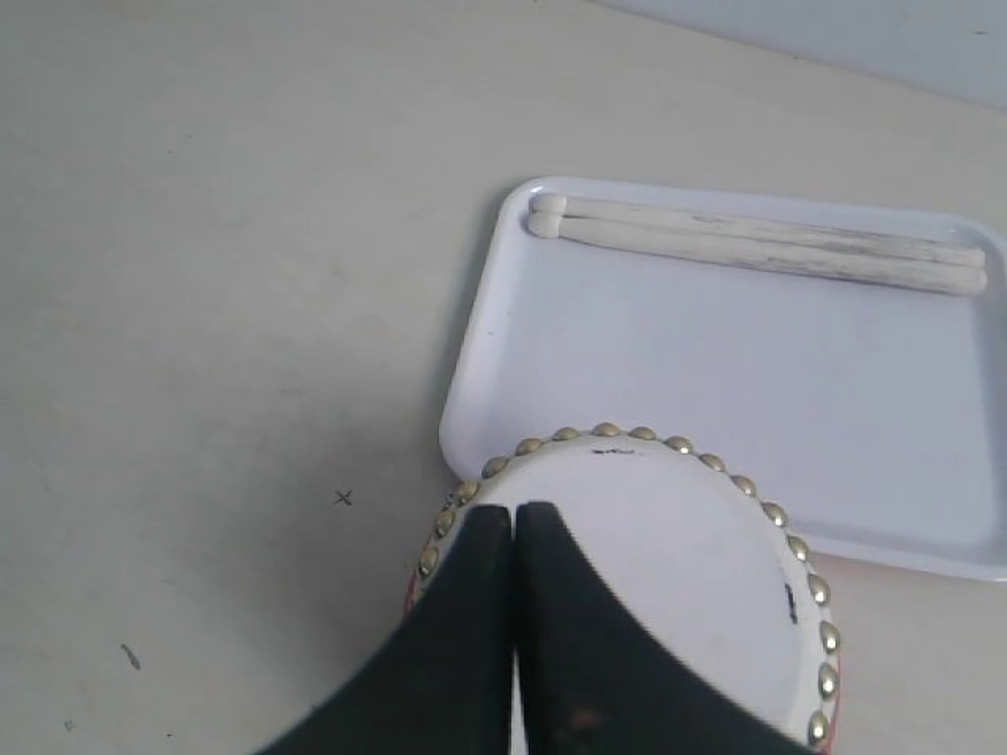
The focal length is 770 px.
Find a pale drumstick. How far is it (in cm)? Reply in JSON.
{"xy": [700, 247], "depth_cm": 42.2}
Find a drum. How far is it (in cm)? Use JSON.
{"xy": [700, 557], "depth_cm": 22.9}
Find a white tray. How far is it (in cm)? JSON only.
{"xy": [855, 397], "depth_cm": 37.0}
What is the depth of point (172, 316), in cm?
42.5
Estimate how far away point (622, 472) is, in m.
0.24
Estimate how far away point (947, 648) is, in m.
0.31
